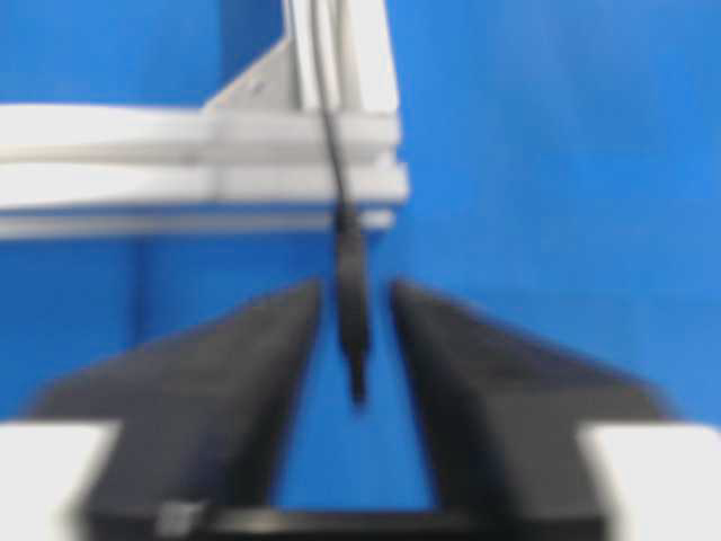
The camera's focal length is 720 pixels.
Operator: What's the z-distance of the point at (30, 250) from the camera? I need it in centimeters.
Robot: around 20 cm
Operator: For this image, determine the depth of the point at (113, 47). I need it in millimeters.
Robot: around 236 mm
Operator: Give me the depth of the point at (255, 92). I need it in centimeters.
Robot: around 21 cm
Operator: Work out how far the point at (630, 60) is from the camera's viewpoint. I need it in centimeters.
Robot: around 28 cm
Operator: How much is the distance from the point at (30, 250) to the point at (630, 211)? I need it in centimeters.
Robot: around 20 cm
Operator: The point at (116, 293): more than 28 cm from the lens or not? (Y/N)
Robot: N
